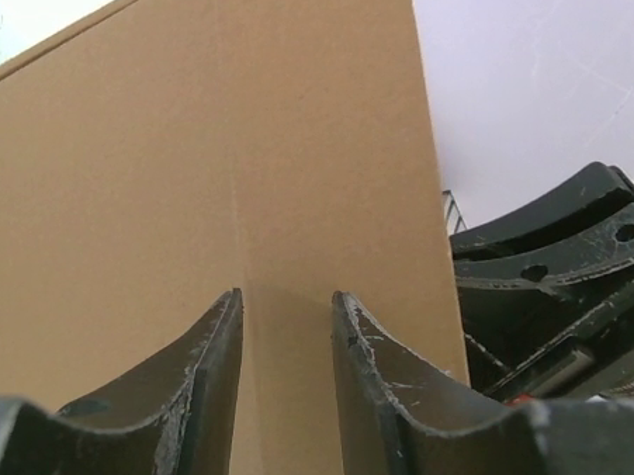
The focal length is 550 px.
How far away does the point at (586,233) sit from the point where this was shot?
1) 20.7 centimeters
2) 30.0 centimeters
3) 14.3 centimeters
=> 1)
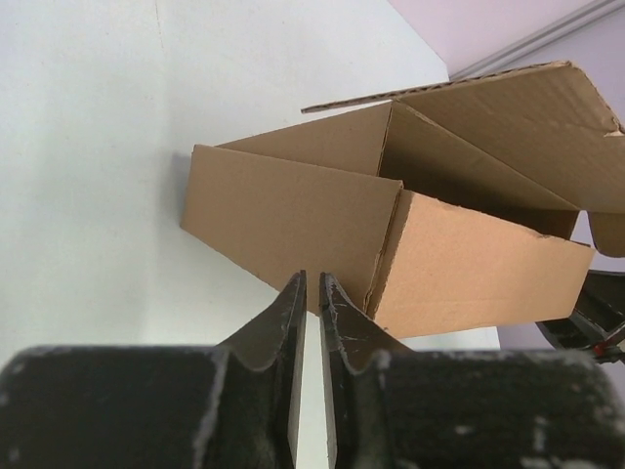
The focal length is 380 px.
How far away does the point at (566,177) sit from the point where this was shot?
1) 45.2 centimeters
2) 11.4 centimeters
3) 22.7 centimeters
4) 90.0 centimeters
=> 3)
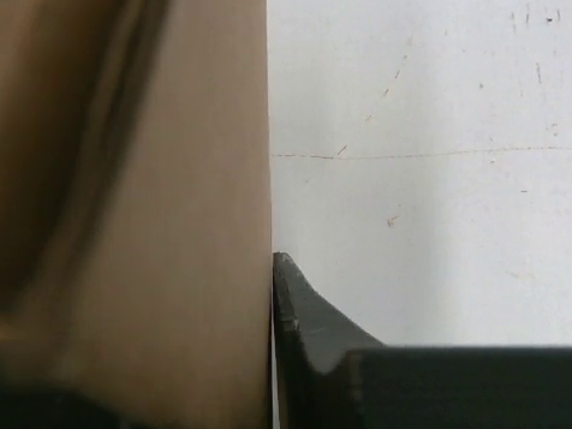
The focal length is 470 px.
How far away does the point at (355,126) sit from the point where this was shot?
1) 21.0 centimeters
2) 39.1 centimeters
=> 1)
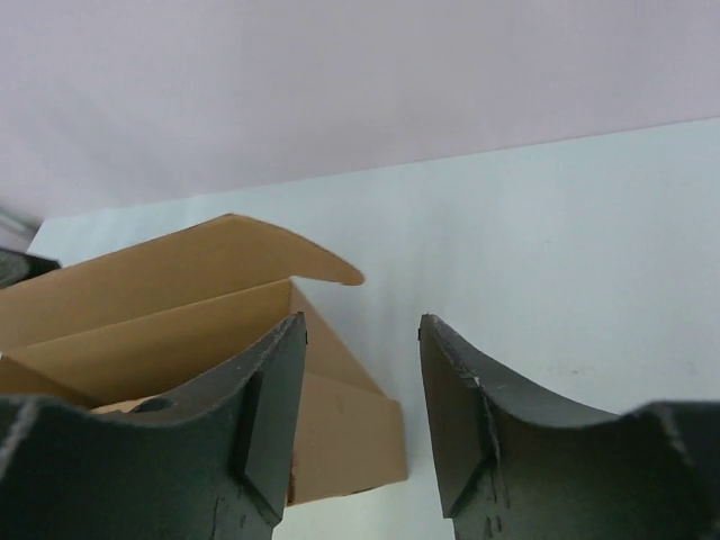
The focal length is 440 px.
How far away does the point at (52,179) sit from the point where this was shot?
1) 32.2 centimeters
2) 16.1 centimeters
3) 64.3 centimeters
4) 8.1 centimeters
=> 3)
